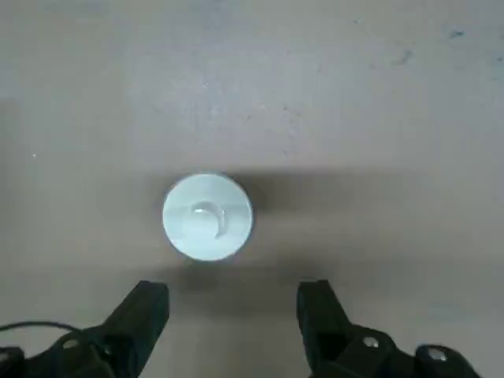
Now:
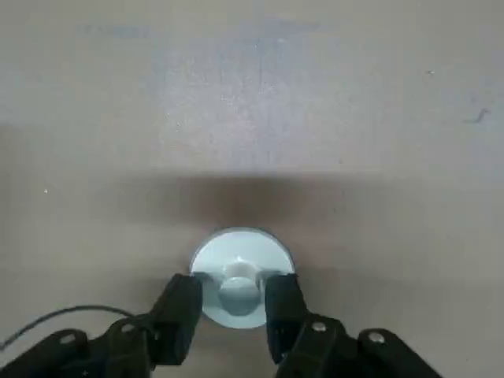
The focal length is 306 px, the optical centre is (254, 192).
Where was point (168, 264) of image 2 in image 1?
[145, 210]
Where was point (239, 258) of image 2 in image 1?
[205, 199]
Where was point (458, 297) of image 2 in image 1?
[400, 222]
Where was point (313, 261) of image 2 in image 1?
[269, 198]
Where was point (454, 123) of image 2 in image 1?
[382, 66]
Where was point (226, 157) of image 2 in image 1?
[185, 112]
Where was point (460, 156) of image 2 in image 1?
[390, 95]
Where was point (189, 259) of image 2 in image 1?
[162, 204]
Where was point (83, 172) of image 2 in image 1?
[64, 135]
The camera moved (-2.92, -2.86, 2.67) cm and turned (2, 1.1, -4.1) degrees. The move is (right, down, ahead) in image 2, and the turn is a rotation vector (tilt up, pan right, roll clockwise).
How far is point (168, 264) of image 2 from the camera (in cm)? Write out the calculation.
In image 1: (145, 210)
Lens distortion: small
Without the rotation = (145, 210) rotated by (-2, -1.1, 4.1) degrees = (137, 213)
Parallax in y = 213 − 264 = -51 px
Pixels from centre = 213 − 192 = 21 px
Depth = (focal length × move down − pixels from centre × move ahead) ÷ parallax = (306 × (-2.86) − 21 × 2.67) ÷ (-51) = (-875.16 − 56.07) ÷ (-51) = -931.23 ÷ (-51) = 18.3 cm
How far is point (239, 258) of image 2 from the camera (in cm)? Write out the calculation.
In image 1: (205, 199)
Lens distortion: small
Without the rotation = (205, 199) rotated by (-2, -1.1, 4.1) degrees = (198, 206)
Parallax in y = 206 − 258 = -52 px
Pixels from centre = 206 − 192 = 14 px
Depth = (focal length × move down − pixels from centre × move ahead) ÷ parallax = (306 × (-2.86) − 14 × 2.67) ÷ (-52) = (-875.16 − 37.38) ÷ (-52) = -912.54 ÷ (-52) = 17.5 cm
